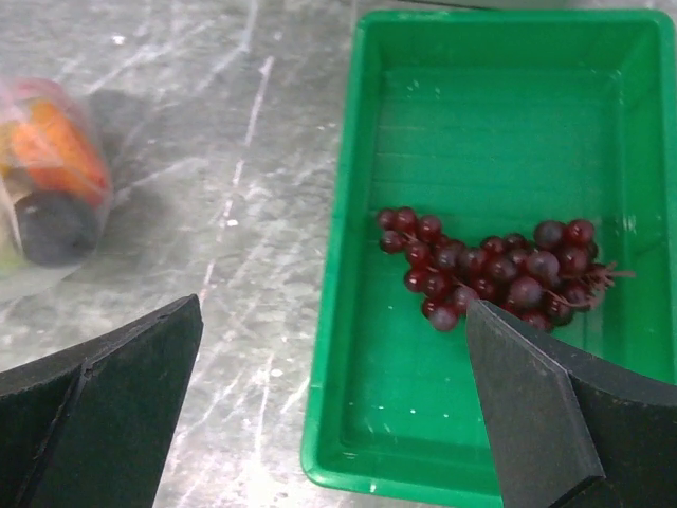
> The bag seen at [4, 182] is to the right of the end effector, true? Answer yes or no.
no
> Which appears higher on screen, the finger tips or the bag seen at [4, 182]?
The bag seen at [4, 182] is higher in the photo.
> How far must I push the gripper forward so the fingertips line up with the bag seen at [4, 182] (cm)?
I'd say 16.4 cm.
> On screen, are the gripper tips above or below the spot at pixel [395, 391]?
The gripper tips appear above the spot at pixel [395, 391] in the photo.
